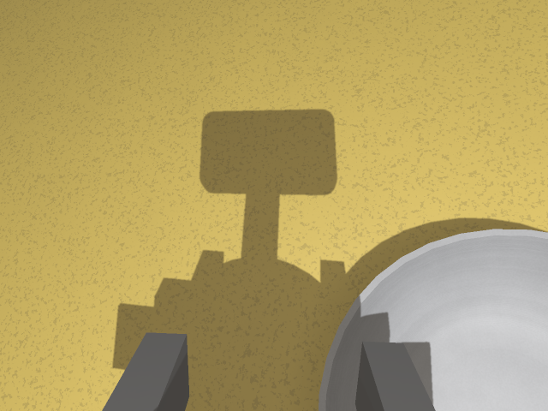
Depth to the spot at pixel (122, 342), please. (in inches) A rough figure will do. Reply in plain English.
The estimated depth of the spot at pixel (122, 342) from the camera is 9 in.
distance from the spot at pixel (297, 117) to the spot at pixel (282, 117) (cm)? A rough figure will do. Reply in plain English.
In the real scene, the spot at pixel (297, 117) and the spot at pixel (282, 117) are separated by 1 cm, point to point.
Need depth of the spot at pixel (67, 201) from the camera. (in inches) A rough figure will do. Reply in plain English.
The spot at pixel (67, 201) lies at roughly 11 in from the camera.
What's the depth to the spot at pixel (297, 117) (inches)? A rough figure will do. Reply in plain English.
Along the camera's viewing axis, the spot at pixel (297, 117) is 10 in out.
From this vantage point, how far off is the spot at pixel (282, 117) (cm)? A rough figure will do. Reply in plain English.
Along the camera's viewing axis, the spot at pixel (282, 117) is 27 cm out.
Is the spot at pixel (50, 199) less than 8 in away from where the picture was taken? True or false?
false
